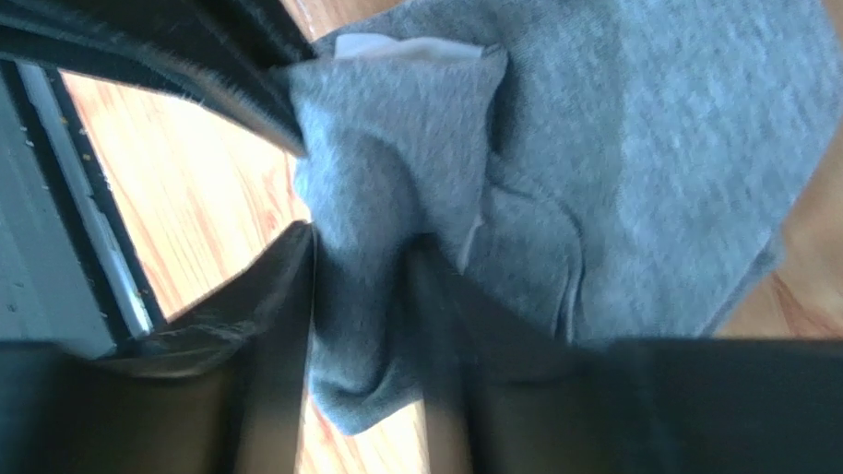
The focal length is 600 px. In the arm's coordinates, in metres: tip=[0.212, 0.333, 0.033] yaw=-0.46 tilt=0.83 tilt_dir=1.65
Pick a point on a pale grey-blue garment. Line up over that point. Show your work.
Pale grey-blue garment: at (599, 152)
Spot straight below the gripper: (399, 223)
Offset right in the image ≈ 0.053 m
Offset up in the image ≈ 0.025 m
Image right, in the arm's axes = (cos(yaw), sin(yaw)) = (cos(-0.46), sin(-0.46)) = (0.896, -0.444)
Image up, in the arm's axes = (-sin(yaw), cos(yaw)) = (0.444, 0.896)
Move = offset right * image right + offset up * image up = 0.053 * (0.896, -0.444) + 0.025 * (0.444, 0.896) = (0.059, -0.001) m
Goal = tip + move = (0.212, 0.333) + (0.059, -0.001) = (0.271, 0.332) m
Distance to move = sqrt(0.059^2 + (-0.001)^2) = 0.059 m
Lined up before the move (within 0.02 m)? 0.059 >= 0.02, so no
